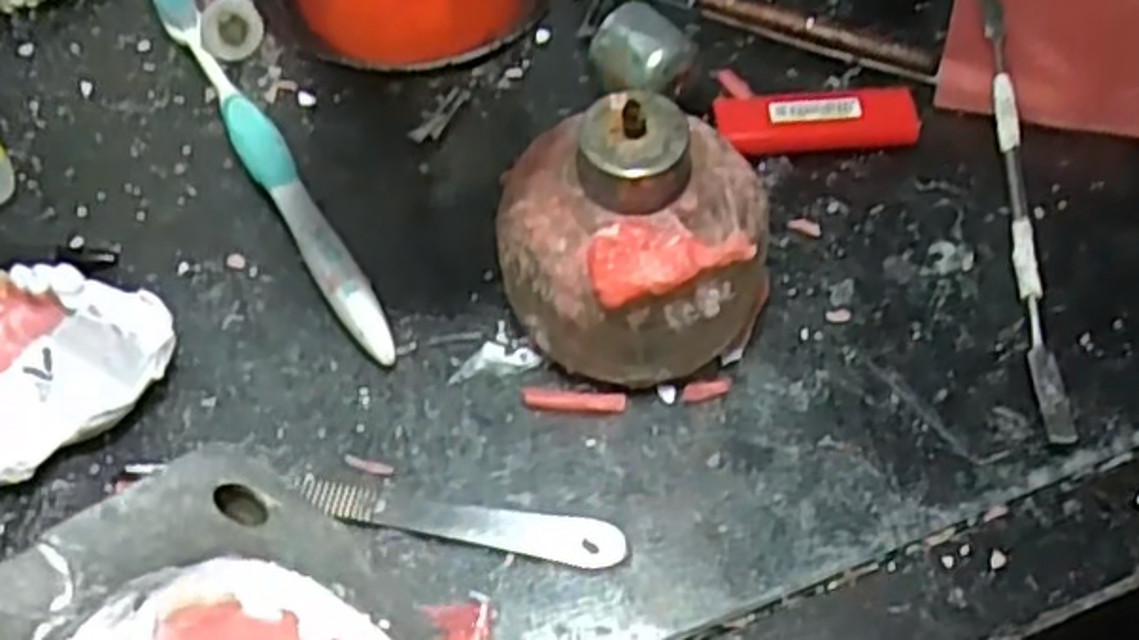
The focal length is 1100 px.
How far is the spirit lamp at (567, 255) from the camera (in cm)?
30.6
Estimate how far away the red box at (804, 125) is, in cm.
36.5
